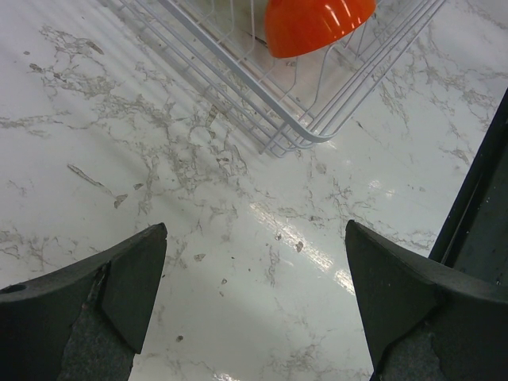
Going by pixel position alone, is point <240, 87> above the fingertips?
yes

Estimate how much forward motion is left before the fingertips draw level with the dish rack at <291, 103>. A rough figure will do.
9 inches

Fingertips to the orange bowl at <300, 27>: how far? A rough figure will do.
8 inches

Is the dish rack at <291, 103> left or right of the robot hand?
right

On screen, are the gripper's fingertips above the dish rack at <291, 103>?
no

